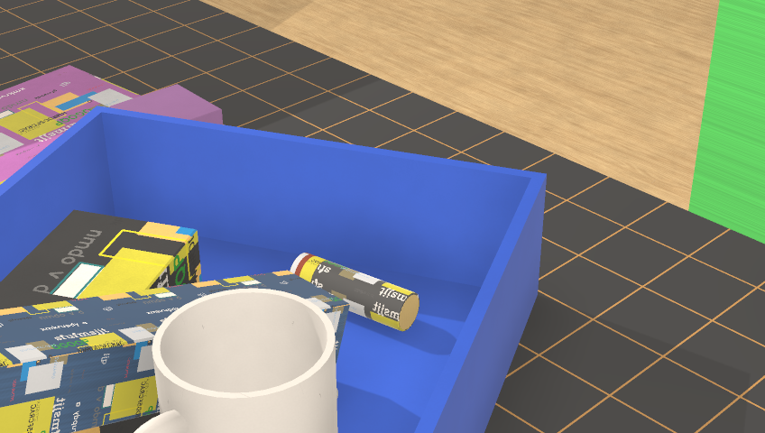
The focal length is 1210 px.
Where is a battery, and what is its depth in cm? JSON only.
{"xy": [361, 291], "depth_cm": 62.2}
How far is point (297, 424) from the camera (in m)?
0.445
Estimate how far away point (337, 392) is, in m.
0.567
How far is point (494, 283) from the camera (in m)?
0.532
